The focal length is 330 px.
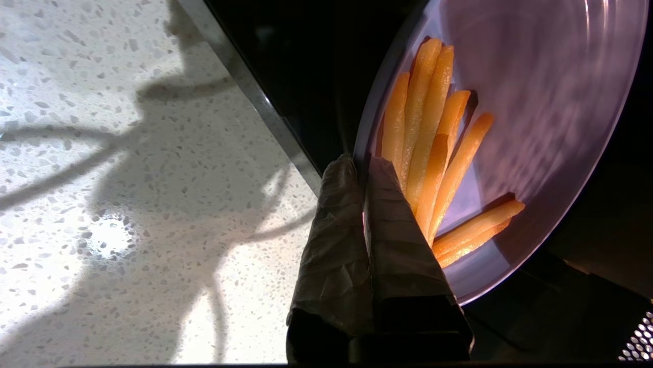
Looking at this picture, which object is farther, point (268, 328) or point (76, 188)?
point (268, 328)

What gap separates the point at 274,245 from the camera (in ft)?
0.77

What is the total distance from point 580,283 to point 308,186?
20.5 centimetres

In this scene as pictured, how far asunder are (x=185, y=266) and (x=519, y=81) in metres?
0.22

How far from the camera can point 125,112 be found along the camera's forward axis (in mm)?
154

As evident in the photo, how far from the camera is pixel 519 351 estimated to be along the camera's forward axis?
224 mm

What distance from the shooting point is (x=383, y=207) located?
0.10 meters

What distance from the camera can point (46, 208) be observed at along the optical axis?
0.15 metres

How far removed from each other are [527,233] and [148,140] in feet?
0.77

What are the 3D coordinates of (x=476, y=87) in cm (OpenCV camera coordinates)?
(7.7, -5.2, 17.1)

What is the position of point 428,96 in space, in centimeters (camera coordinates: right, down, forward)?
(4.4, -3.9, 14.3)

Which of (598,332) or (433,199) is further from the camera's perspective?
(598,332)

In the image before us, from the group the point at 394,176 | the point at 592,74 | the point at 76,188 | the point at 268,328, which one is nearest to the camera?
the point at 394,176

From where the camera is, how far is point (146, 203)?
0.17m

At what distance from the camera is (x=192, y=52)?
0.16 meters

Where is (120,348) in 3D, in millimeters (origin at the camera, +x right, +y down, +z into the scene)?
(-121, 94, 193)

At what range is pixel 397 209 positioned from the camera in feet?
0.34

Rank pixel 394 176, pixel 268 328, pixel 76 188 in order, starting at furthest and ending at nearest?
pixel 268 328, pixel 76 188, pixel 394 176

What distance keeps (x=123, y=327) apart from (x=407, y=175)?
0.18 m

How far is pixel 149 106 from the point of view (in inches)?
6.26

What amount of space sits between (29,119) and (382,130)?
5.69 inches

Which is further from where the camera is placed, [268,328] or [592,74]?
[268,328]

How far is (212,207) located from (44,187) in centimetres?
7.8
